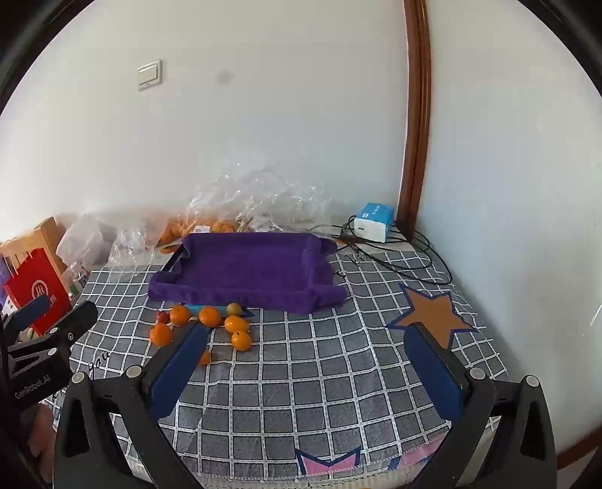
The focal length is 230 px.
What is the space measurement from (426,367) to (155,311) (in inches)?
18.52

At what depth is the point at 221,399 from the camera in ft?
0.847

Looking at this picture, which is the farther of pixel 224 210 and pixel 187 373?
pixel 224 210

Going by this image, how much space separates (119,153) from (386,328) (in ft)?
2.918

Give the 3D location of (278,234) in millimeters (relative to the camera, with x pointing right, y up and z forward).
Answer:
(-67, 52, 562)

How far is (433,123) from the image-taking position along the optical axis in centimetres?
51.6

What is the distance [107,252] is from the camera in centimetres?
59.6

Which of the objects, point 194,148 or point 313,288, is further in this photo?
point 194,148

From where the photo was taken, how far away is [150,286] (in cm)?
40.4

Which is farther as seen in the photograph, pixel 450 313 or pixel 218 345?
pixel 450 313

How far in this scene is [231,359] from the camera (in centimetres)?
31.8

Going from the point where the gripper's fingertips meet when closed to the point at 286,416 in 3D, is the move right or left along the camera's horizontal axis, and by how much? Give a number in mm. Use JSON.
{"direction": "left", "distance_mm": 26}

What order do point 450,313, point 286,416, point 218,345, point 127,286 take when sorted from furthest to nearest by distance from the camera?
point 127,286 > point 450,313 > point 218,345 > point 286,416

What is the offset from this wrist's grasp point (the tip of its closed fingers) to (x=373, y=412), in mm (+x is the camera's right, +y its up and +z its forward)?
(88, -168, 114)

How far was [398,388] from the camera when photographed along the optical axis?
267 mm

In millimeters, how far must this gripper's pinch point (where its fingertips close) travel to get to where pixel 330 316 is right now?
275

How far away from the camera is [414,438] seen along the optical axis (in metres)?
0.205

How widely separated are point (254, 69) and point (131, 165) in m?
0.484

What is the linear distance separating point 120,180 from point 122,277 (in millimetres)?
372

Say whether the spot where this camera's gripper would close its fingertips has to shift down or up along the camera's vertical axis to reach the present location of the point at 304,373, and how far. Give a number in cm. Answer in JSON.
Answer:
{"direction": "down", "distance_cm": 13.1}

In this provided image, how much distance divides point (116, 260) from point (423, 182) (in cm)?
92.7

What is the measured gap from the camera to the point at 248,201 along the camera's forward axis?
638 millimetres

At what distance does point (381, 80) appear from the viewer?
514mm

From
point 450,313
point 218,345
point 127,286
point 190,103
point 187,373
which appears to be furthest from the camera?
point 190,103

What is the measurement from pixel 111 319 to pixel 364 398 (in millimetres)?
499

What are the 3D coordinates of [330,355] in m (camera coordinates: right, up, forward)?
(0.037, -0.151, 0.327)

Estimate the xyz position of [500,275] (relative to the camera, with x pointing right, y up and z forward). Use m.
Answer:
(0.406, -0.040, 0.355)
